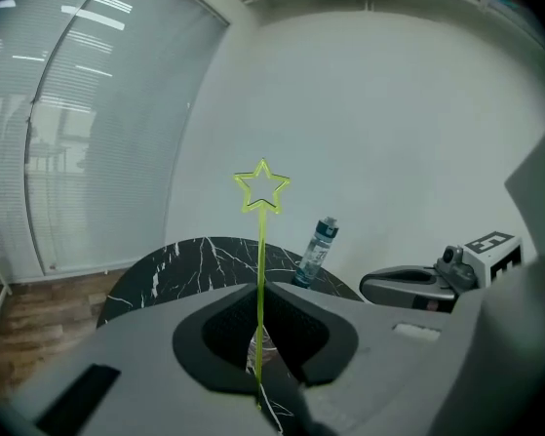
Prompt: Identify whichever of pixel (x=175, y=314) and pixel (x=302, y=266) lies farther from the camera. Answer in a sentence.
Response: It would be pixel (x=302, y=266).

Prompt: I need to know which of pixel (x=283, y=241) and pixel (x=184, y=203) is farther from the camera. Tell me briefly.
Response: Probably pixel (x=184, y=203).

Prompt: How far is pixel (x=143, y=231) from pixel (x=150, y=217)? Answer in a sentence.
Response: I get 14.4 cm.

